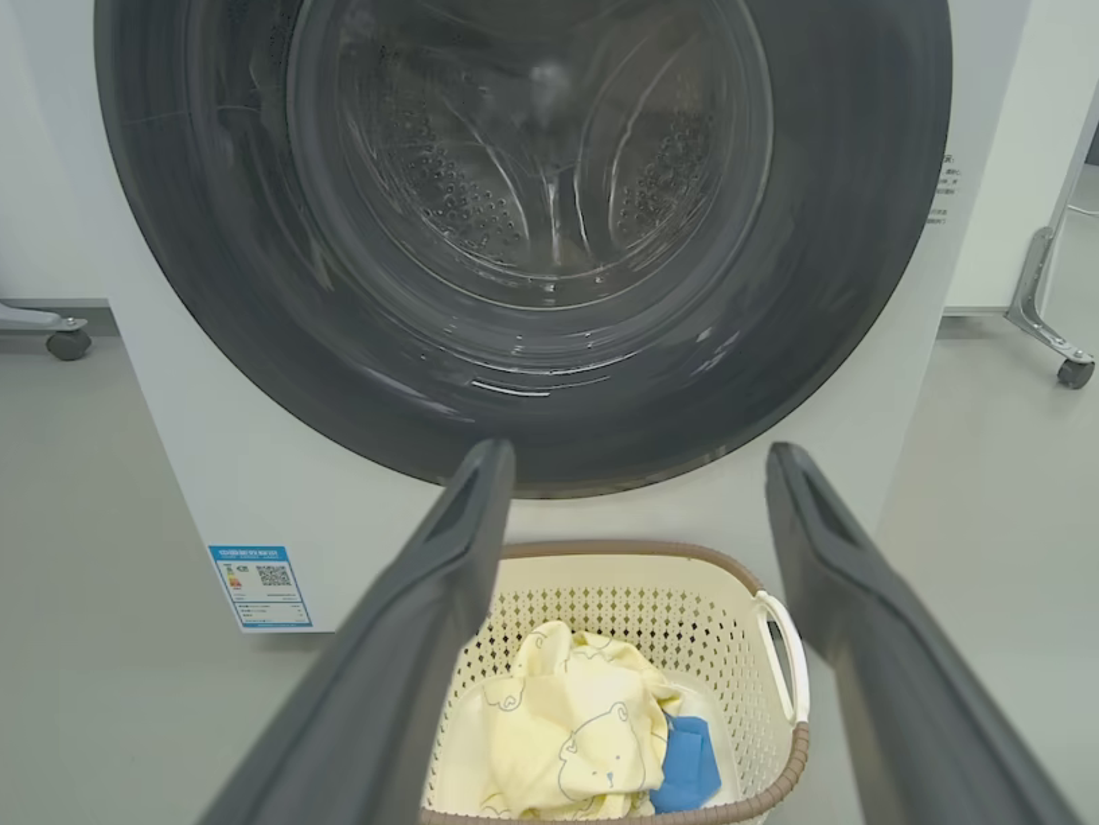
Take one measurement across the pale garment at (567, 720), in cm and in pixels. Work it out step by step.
Physical span ≈ 13.7 cm
Opposite edges: (487, 720), (665, 720)
Span in pixels = 665 − 487 = 178 px
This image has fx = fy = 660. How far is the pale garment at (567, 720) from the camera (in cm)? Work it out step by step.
Distance from the camera = focal length × physical span / span in pixels = 660 × 13.7 / 178 = 50.8 cm
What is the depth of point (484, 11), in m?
0.40
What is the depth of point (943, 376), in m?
1.15
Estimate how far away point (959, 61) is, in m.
0.39
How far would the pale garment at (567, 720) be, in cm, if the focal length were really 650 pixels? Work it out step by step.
Distance from the camera = focal length × physical span / span in pixels = 650 × 13.7 / 178 = 50.0 cm
